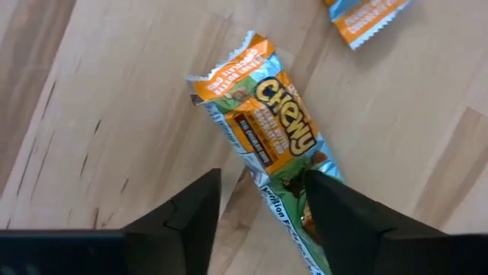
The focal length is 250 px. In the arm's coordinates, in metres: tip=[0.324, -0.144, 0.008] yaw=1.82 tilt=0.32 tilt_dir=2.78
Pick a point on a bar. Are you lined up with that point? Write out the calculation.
Bar: pixel (263, 137)
Spot straight below the gripper: (268, 183)
Gap right in the picture: about -0.006 m
Gap up in the picture: about 0.021 m
Picture right, in the arm's axes = (cos(yaw), sin(yaw)) = (cos(1.82), sin(1.82)) = (-0.247, 0.969)
Picture up, in the arm's axes = (-sin(yaw), cos(yaw)) = (-0.969, -0.247)
Move = gap right * picture right + gap up * picture up = -0.006 * (-0.247, 0.969) + 0.021 * (-0.969, -0.247) = (-0.019, -0.011) m
Target = tip + move = (0.324, -0.144) + (-0.019, -0.011) = (0.305, -0.155) m
Distance to move = sqrt((-0.019)^2 + (-0.011)^2) = 0.022 m
Lined up (within 0.02 m)? 0.022 >= 0.02, so no
